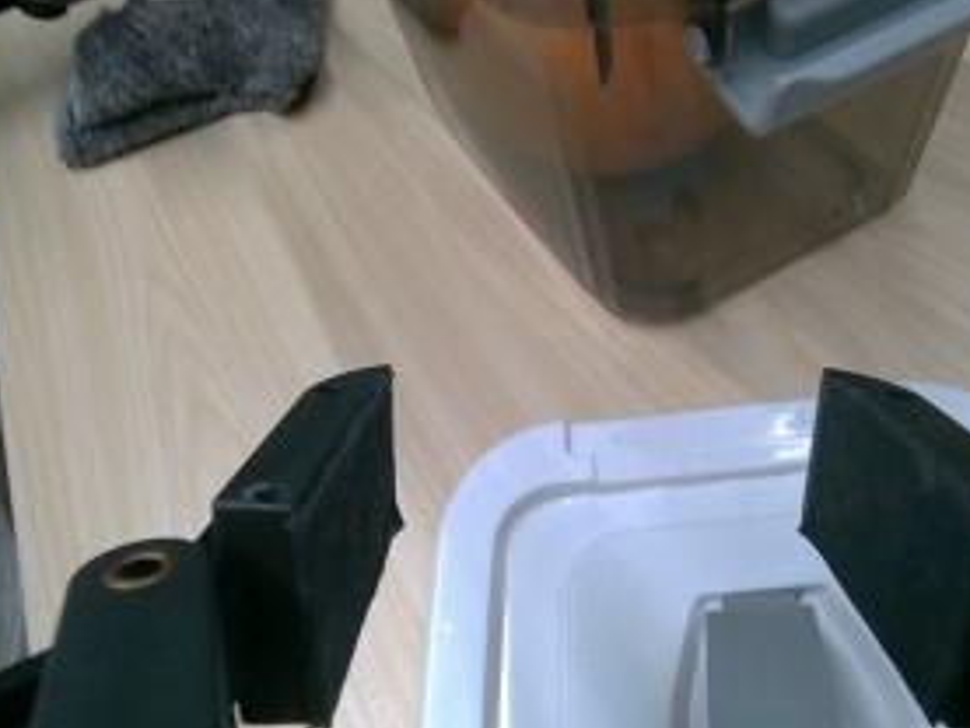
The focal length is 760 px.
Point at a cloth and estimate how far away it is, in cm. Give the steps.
Location: (187, 61)
Edges: (66, 90), (322, 17)
Apparent size = sqrt((322 - 66)^2 + (90 - 17)^2) = 266 px
Physical size ≈ 13.5 cm
Depth = focal length * physical size / apparent size = 760 * 13.5 / 266 = 38.6 cm
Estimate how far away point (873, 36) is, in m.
0.161
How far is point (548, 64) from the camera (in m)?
0.179
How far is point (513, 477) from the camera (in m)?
0.219
